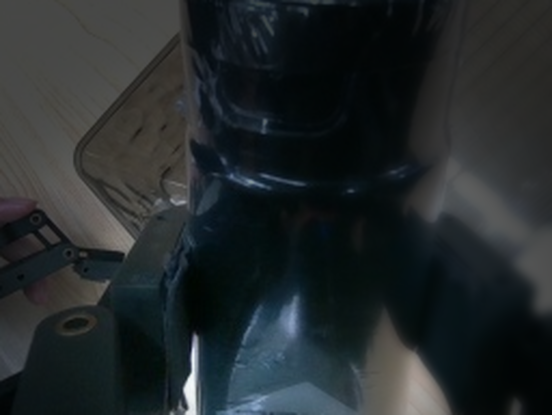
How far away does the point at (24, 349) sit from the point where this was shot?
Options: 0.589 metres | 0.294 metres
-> 0.294 metres
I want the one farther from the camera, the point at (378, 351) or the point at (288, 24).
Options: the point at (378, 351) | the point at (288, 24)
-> the point at (378, 351)
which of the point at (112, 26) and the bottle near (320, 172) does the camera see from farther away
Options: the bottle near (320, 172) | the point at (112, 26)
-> the point at (112, 26)
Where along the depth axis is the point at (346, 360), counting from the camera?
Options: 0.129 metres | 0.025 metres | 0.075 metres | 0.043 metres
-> 0.075 metres
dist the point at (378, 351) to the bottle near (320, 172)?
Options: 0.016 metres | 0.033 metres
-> 0.033 metres
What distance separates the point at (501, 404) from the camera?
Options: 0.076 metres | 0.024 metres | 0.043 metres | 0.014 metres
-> 0.076 metres
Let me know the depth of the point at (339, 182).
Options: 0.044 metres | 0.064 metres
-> 0.064 metres
